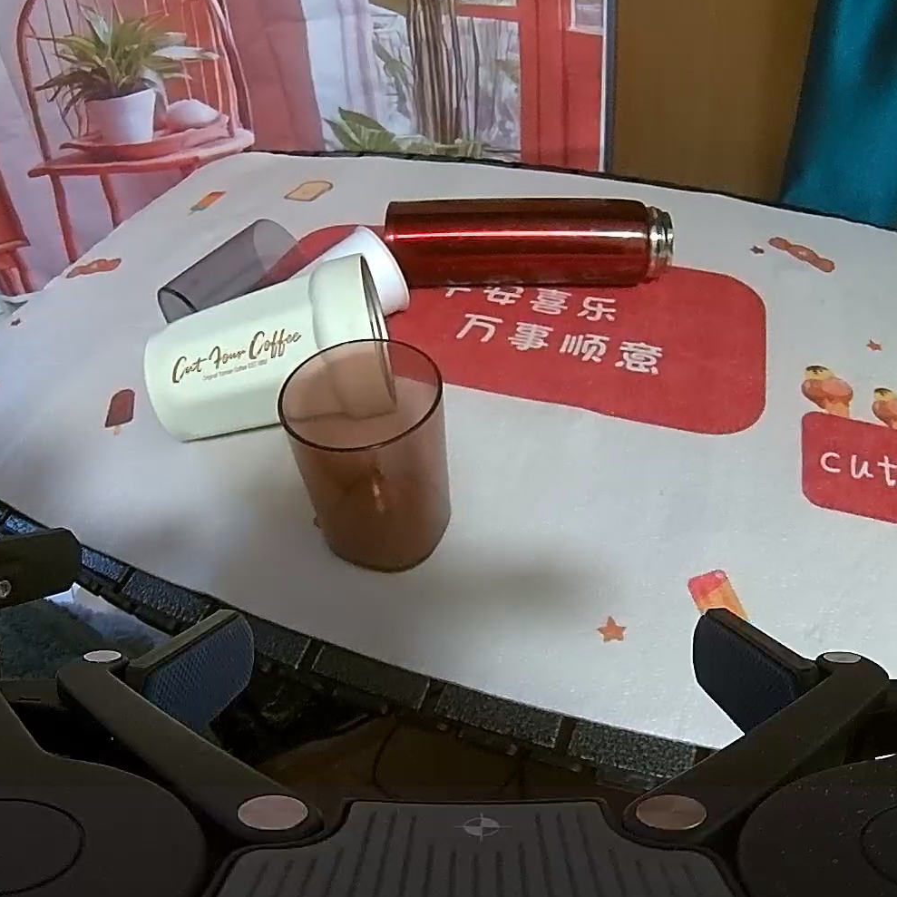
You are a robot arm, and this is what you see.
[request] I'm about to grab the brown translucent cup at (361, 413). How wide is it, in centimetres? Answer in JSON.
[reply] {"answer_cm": 6}
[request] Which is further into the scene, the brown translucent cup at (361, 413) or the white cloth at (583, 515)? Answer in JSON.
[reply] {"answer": "white cloth"}
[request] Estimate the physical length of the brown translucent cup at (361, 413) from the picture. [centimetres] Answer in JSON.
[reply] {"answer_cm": 11}
